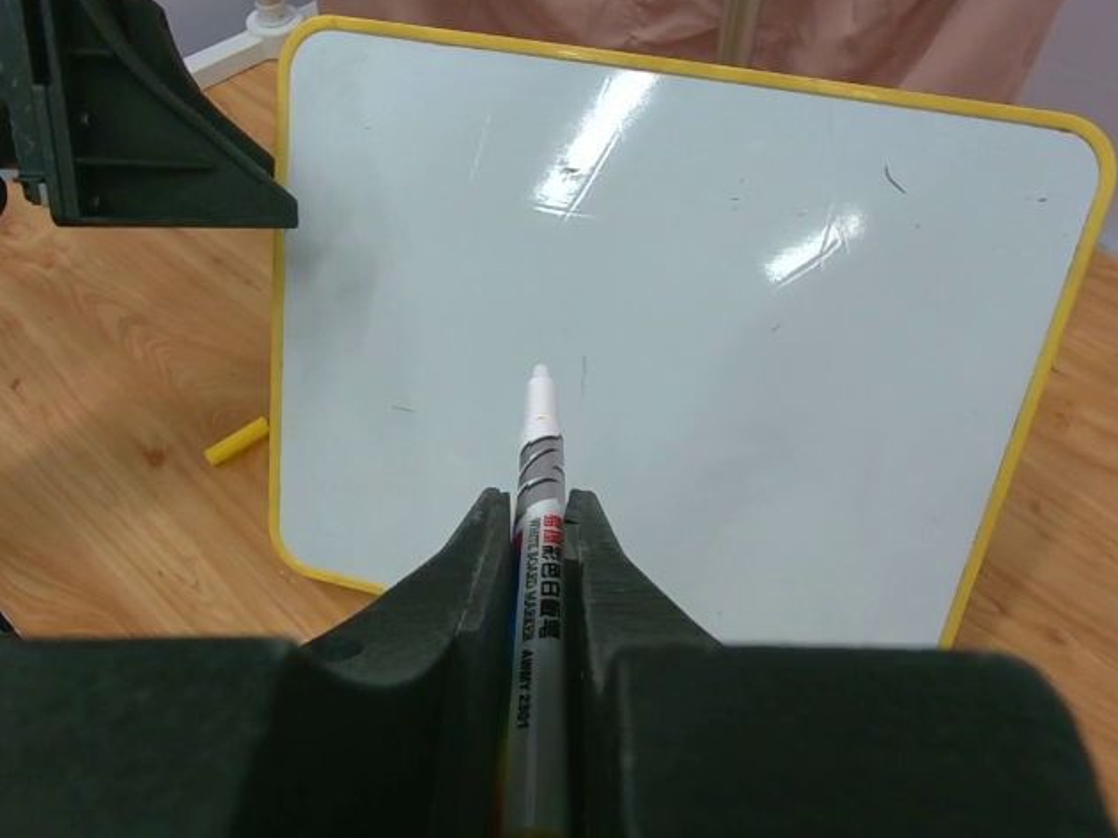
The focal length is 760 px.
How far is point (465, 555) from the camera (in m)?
0.107
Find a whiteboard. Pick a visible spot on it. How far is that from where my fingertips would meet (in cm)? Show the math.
Where the fingertips would meet: at (543, 508), depth ≈ 14.9 cm
Whiteboard: at (776, 263), depth ≈ 31.6 cm
Forward = object depth − fingertip depth = 31.6 − 14.9 = 16.7 cm
Right of the fingertips ≈ 9.0 cm
Down from the fingertips ≈ -8.0 cm
Straight-line distance = √(forward² + right² + down²) = √(16.7² + 9.0² + (-8.0)²) = 20.6 cm
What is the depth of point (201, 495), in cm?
46.9
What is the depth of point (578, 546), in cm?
11.0
